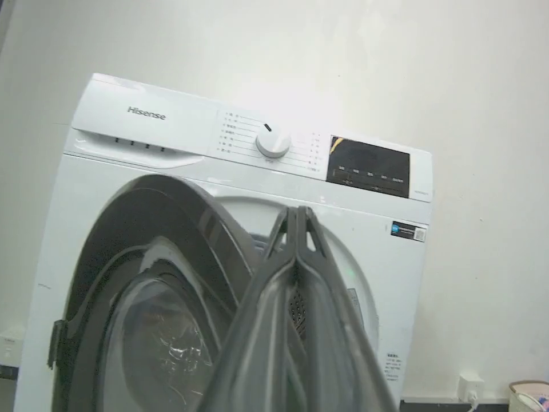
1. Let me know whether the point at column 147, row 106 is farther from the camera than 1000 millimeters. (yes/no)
No
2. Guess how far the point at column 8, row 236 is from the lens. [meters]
Approximately 0.92 meters
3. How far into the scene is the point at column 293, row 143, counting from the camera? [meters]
Approximately 0.45 meters
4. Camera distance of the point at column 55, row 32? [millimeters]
Approximately 797 millimeters
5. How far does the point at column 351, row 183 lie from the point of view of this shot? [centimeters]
Approximately 45 centimeters
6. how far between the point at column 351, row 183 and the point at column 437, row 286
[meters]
Approximately 0.76 meters
